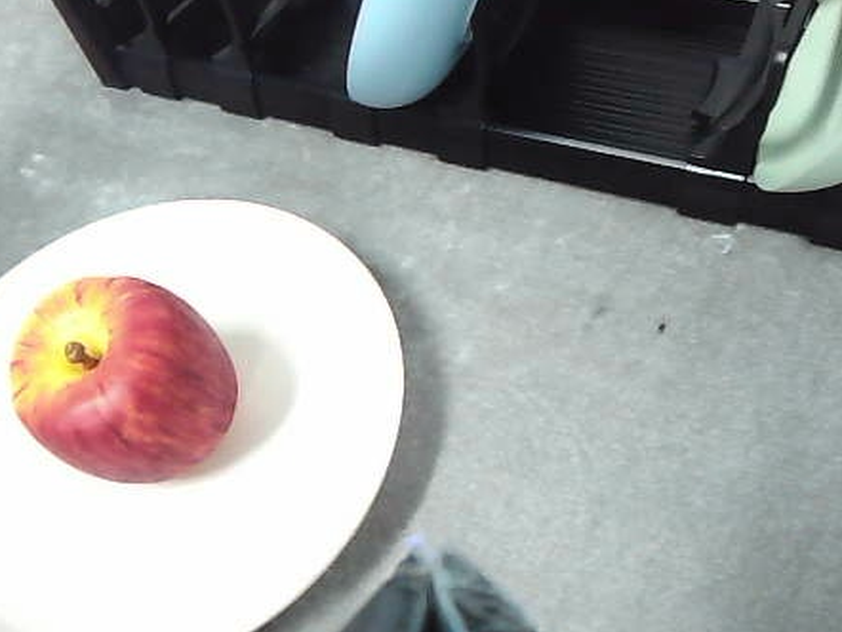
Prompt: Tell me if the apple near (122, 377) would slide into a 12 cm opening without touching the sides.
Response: yes

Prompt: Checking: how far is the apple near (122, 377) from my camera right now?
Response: 27.8 cm

